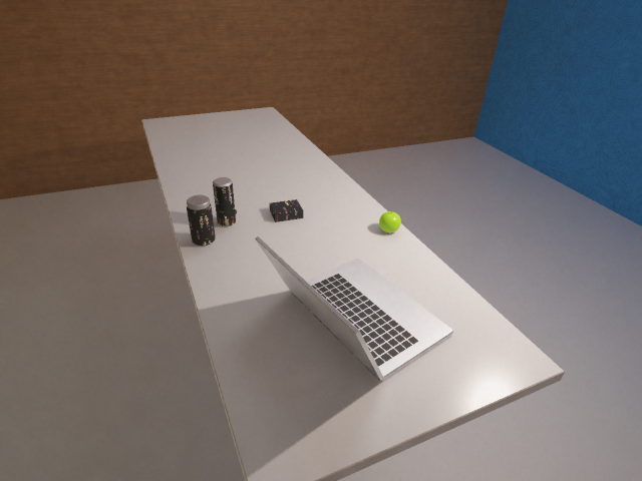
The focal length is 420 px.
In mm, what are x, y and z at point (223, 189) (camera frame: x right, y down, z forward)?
(-263, -136, 1139)

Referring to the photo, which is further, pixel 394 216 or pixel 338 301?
pixel 394 216

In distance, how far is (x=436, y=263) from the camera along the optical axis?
1.103 m

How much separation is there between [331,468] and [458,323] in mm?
428

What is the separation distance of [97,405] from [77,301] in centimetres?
70.7

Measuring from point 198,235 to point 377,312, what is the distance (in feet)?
1.663

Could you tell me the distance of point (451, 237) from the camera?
2832mm

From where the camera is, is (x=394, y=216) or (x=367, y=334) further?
(x=394, y=216)

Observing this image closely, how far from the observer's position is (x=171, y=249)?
262.1cm

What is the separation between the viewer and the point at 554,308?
2295 mm

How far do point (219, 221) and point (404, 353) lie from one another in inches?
25.42

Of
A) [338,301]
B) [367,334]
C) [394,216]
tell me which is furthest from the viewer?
[394,216]

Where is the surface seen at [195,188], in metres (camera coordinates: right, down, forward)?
(-0.413, -0.170, 1.393)

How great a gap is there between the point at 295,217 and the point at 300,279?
526 mm

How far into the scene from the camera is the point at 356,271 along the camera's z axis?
1044 mm

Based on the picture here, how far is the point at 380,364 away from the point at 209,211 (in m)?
0.575

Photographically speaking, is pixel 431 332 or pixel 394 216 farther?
pixel 394 216

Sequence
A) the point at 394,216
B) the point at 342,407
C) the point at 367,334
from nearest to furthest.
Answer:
1. the point at 342,407
2. the point at 367,334
3. the point at 394,216

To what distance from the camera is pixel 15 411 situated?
66.41 inches

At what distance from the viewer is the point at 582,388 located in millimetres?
1871

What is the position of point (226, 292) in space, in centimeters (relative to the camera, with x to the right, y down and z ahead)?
(-21.9, 12.0, 98.2)

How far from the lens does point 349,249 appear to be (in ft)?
3.744

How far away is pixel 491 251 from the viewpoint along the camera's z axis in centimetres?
272.2
